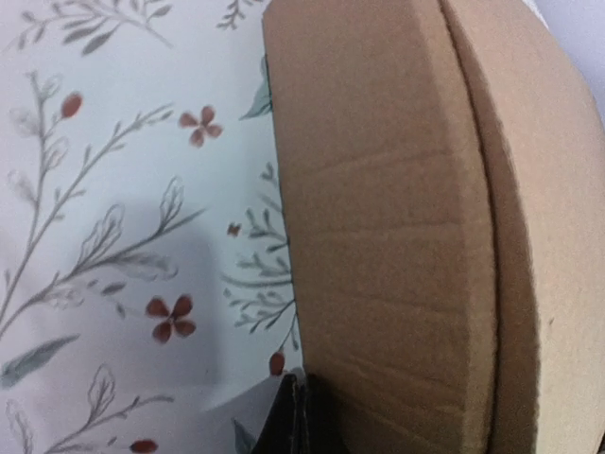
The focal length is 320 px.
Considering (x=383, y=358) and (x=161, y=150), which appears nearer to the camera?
(x=383, y=358)

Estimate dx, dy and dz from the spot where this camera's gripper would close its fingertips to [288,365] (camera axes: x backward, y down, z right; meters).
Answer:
(-0.003, -0.007, -0.004)

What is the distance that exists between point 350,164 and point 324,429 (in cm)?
5.9

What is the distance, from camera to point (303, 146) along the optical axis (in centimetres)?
8.1

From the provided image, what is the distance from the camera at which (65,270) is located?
67 mm

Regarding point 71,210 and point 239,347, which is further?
point 239,347

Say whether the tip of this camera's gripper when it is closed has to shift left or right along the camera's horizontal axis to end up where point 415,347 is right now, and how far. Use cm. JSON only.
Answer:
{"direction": "right", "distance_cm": 2.0}

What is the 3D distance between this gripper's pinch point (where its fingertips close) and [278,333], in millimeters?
20

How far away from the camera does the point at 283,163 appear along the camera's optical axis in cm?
9.5

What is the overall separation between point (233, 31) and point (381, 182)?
7.7cm

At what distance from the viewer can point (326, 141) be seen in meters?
0.07

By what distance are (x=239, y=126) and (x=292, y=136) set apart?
0.02 m

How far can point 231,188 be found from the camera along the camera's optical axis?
3.59 inches

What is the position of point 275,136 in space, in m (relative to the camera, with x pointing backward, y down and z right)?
(-0.097, -0.026, -0.007)

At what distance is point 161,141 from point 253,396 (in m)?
0.08

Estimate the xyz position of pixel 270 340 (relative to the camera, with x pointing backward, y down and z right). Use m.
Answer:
(-0.094, 0.036, -0.009)

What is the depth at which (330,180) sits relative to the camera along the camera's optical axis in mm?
72

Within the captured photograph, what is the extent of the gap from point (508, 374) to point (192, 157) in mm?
89

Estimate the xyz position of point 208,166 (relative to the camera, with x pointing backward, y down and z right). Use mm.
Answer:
(-88, -16, -26)

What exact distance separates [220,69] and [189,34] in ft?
0.05

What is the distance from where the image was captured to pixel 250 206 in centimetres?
9.4

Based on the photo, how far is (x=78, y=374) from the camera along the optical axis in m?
0.07

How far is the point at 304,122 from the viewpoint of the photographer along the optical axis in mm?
79
